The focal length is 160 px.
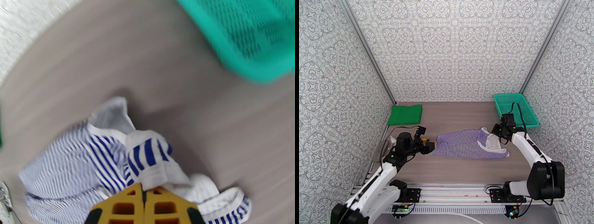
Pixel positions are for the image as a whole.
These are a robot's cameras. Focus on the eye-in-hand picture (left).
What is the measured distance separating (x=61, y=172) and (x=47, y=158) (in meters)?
0.049

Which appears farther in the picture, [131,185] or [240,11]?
[240,11]

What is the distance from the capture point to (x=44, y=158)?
0.878 ft

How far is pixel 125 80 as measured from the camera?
0.226 meters

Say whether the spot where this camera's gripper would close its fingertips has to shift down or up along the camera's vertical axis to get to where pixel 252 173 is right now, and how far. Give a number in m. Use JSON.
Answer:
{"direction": "down", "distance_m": 0.035}

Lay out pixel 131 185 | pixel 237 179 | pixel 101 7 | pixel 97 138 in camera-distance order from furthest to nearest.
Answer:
pixel 101 7
pixel 97 138
pixel 237 179
pixel 131 185

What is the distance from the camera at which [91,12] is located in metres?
0.264

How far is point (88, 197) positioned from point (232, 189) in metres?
0.235

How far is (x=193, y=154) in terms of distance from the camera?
19.2cm

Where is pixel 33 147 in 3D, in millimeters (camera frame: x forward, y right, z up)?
(282, -267, -80)

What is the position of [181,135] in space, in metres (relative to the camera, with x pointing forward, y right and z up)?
(0.199, 0.045, -0.028)

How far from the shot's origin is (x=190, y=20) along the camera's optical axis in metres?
0.205

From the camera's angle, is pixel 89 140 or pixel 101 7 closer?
pixel 89 140

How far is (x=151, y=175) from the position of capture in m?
0.083

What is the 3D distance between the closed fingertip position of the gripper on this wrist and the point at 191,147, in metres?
0.118

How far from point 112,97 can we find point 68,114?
0.315 ft

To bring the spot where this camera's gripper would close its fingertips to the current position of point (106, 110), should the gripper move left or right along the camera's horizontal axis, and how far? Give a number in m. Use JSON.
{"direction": "left", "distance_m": 0.060}

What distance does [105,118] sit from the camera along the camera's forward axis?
0.211m

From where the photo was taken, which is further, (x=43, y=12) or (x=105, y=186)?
(x=43, y=12)

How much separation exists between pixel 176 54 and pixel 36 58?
0.356 metres

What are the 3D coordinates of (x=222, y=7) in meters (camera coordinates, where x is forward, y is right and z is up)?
(0.188, 0.128, 0.180)

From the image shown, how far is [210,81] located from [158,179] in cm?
16.0

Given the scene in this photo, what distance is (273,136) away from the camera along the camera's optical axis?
0.159 m

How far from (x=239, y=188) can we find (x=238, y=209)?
0.036m

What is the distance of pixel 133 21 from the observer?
9.13 inches

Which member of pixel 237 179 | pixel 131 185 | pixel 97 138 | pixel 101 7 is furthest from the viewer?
pixel 101 7

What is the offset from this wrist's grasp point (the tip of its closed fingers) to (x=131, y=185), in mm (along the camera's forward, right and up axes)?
(-7, -11, 7)
